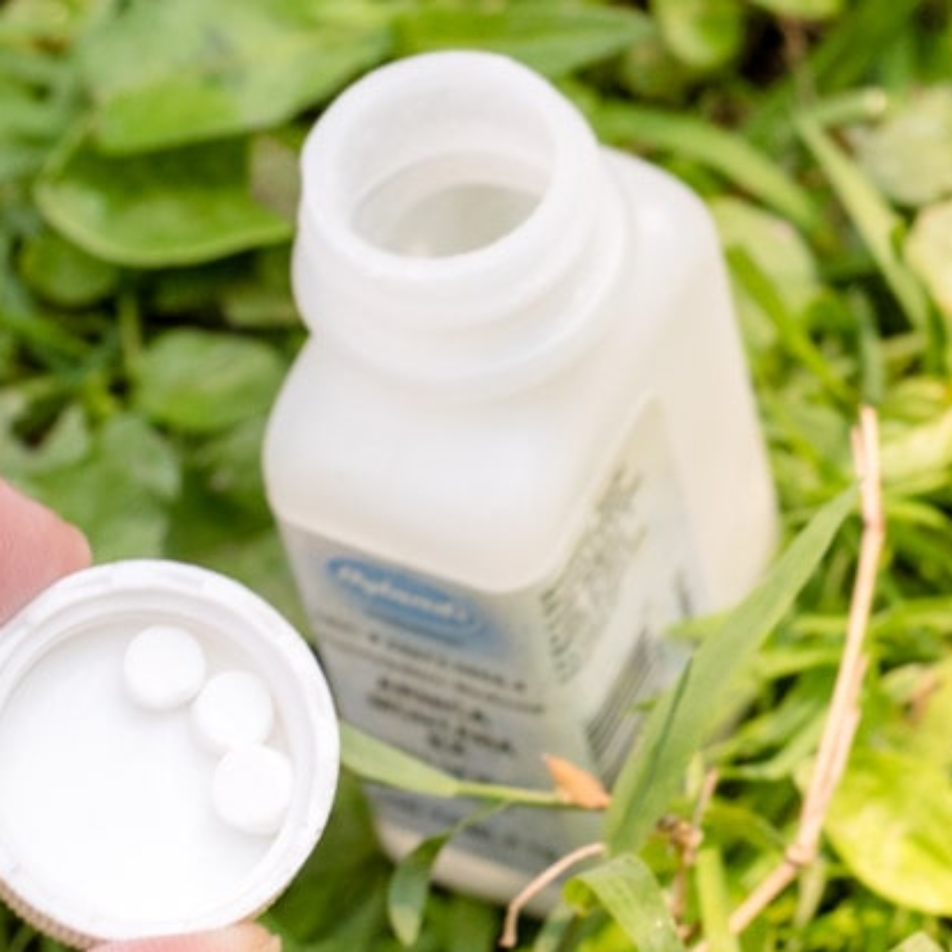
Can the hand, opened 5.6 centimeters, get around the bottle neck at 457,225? Yes.
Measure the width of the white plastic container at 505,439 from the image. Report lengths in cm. 4.0 centimeters or so.
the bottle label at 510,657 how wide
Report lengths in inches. I'd say 1.5 inches.
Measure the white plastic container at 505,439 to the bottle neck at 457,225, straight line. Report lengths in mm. I get 22 millimeters.
